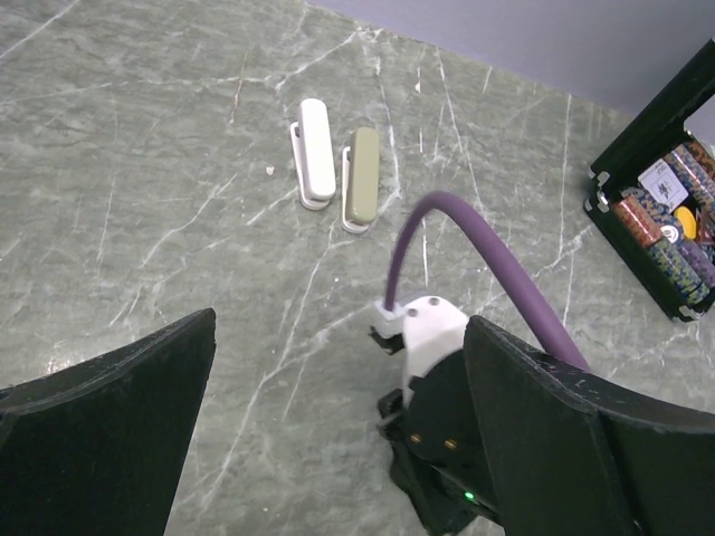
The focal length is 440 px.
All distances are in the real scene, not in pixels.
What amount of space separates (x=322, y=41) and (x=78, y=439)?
1.867 ft

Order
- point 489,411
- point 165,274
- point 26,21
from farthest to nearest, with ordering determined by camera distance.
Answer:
1. point 26,21
2. point 165,274
3. point 489,411

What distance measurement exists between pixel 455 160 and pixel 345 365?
303 mm

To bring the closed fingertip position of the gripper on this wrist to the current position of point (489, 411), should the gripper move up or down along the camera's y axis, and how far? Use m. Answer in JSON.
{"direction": "down", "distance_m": 0.021}

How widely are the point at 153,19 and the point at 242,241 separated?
279 mm

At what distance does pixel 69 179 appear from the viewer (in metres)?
0.383

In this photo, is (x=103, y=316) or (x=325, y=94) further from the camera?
(x=325, y=94)

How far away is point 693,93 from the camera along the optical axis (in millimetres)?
448

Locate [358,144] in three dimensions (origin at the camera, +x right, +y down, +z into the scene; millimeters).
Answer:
(2, -129, 448)

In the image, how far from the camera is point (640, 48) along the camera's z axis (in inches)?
24.64

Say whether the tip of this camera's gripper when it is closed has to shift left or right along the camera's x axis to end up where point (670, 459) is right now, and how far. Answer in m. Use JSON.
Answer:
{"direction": "right", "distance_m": 0.043}

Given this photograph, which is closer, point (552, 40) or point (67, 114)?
point (67, 114)

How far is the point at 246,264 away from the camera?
16.20 inches

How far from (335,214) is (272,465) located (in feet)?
0.814

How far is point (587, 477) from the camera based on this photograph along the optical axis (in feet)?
0.226

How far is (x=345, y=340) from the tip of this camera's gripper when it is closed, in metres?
0.273

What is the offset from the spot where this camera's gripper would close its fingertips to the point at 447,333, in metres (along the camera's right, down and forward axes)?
(0.063, 0.022, 0.125)

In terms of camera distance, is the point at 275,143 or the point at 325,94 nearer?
the point at 275,143

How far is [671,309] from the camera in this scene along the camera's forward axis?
573 mm

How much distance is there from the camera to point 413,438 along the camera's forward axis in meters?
0.193

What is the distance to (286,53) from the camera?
0.522 meters

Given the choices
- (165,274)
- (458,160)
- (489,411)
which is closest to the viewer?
(489,411)

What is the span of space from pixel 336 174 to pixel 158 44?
0.236 metres

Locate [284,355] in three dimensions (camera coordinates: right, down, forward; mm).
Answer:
(-64, 76, 393)

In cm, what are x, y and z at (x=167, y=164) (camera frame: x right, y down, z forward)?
(-18.2, -10.2, 42.0)

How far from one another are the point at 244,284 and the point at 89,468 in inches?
12.92

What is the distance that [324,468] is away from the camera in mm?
370
